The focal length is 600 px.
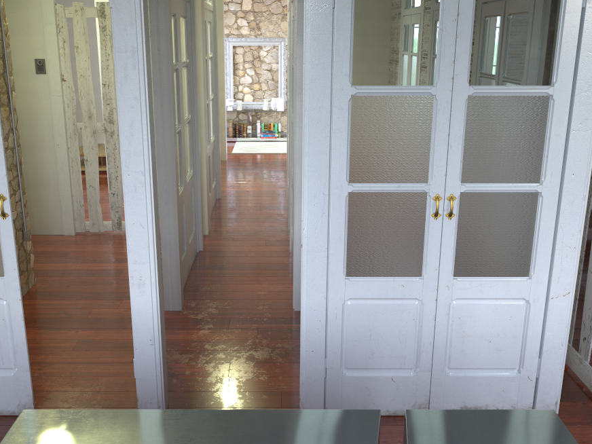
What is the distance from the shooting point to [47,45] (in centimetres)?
512

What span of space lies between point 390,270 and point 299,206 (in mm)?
1234

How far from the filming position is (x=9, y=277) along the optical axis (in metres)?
2.77

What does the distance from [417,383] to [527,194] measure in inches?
41.3

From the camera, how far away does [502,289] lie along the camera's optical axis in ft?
9.38

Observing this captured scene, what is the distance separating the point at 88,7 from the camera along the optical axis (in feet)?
16.7

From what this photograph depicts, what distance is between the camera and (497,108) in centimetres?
262

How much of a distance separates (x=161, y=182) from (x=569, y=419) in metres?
2.67

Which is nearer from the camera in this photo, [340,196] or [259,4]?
[340,196]

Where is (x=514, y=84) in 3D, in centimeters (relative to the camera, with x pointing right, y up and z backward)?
(94, 59, -259)

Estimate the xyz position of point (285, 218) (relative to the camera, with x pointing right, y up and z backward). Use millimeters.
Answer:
(-110, 40, -6241)

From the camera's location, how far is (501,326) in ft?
9.61

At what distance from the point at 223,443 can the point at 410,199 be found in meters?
1.40

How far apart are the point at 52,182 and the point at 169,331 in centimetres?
245

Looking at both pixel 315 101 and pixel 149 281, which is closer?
pixel 315 101

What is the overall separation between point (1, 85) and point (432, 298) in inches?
121

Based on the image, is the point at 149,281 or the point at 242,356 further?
the point at 242,356

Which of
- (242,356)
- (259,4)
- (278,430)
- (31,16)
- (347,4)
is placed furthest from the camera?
(259,4)

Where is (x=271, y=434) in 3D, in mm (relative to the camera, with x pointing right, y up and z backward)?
(-76, -641, -1846)

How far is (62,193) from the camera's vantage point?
552cm

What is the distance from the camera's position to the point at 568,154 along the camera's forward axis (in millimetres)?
2664

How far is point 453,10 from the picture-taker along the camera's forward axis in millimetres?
2477

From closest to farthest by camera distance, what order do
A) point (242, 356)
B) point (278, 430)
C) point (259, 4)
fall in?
point (278, 430) < point (242, 356) < point (259, 4)
